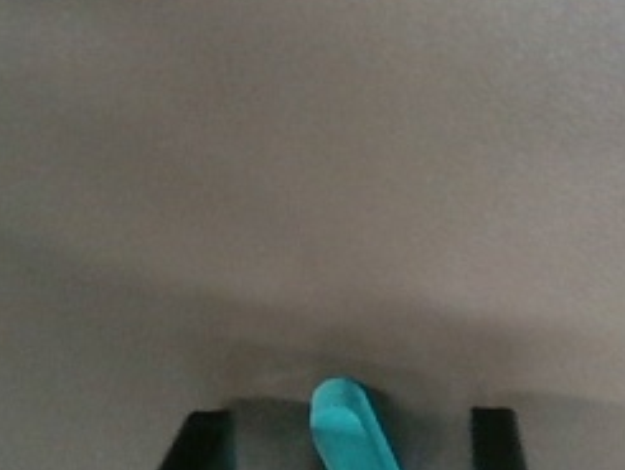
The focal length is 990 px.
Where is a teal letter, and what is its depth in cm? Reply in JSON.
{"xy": [346, 463], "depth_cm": 16.2}
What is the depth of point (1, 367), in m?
0.162
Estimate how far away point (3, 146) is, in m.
0.150
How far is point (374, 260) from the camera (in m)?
0.158
